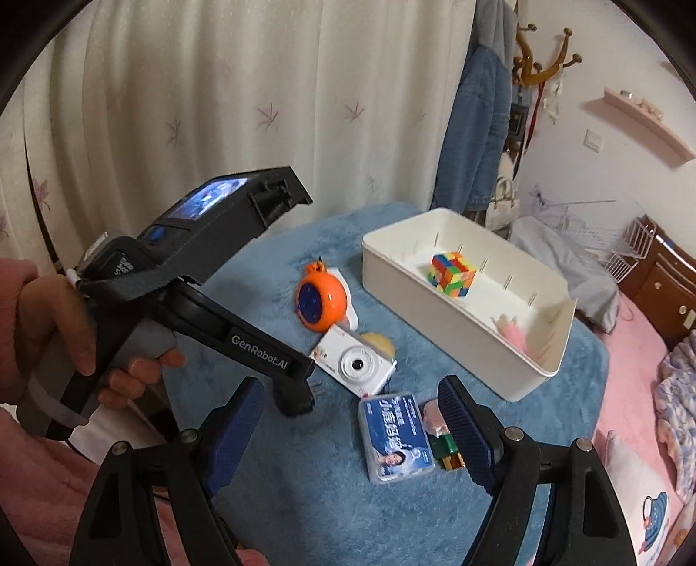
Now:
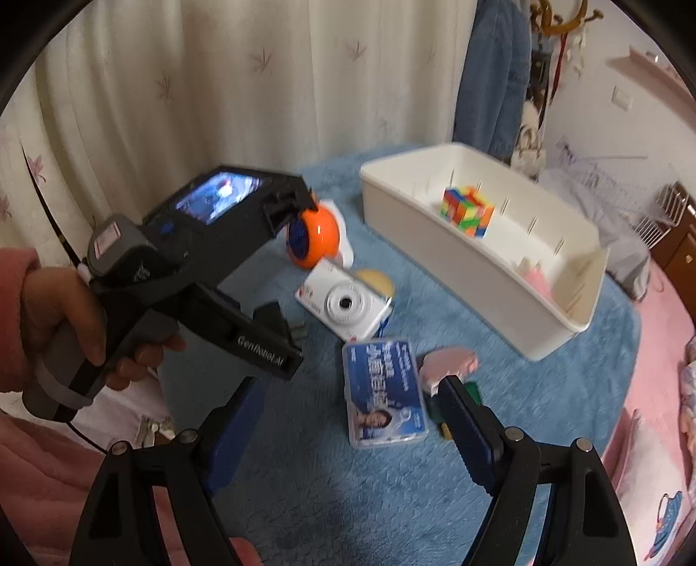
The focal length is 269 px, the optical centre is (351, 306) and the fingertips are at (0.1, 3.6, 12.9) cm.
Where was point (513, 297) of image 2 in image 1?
[495, 353]
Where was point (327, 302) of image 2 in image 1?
[341, 364]
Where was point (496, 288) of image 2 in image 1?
[480, 346]
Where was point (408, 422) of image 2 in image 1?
[418, 459]
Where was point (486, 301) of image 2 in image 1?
[471, 357]
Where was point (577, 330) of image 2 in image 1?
[548, 376]
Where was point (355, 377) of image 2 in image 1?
[373, 426]
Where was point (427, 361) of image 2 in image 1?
[427, 409]
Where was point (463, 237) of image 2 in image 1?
[449, 299]
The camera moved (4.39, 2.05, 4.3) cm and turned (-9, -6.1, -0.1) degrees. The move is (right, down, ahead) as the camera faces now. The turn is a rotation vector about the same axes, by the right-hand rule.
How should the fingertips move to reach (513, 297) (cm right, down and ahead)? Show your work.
In image 1: (495, 353)
Lens distortion: large, but it mostly cancels out here
Without the rotation = (495, 353) rotated by (9, 6.1, 0.1) degrees = (532, 312)
Disparity in x = 532 - 513 = 19 px
Pixels from centre = 532 - 351 = 181 px
Depth = (focal length * move right - pixels from centre * move ahead) / disparity = (269 * 4.39 - 181 * 4.3) / 19 = (1180.91 - 778.3) / 19 = 402.61 / 19 = 21.2 cm
Right of the camera ≈ 14.7 cm
Down from the camera ≈ -0.9 cm
Offset = (right, down, depth) - fingertips = (14.7, -0.9, 21.2) - (0.1, 3.6, 12.9) = (14.6, -4.5, 8.3) cm
Between the fingers? no
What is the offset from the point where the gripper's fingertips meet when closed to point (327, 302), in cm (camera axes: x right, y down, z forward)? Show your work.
In image 1: (341, 364)
Lens distortion: small
Without the rotation = (341, 364) rotated by (9, 6.1, 0.1) degrees = (370, 321)
Disparity in x = 370 - 327 = 43 px
Pixels from centre = 370 - 351 = 19 px
Depth = (focal length * move right - pixels from centre * move ahead) / disparity = (269 * 4.39 - 19 * 4.3) / 43 = (1180.91 - 81.7) / 43 = 1099.21 / 43 = 25.6 cm
Right of the camera = (x - centre x) * depth / focal length = (327 - 351) * 25.6 / 269 = -2.3 cm
Down from the camera = (y - centre y) * depth / focal length = (302 - 306) * 25.6 / 269 = -0.4 cm
Offset = (right, down, depth) - fingertips = (-2.3, -0.4, 25.6) - (0.1, 3.6, 12.9) = (-2.4, -4.0, 12.7) cm
Between the fingers? no
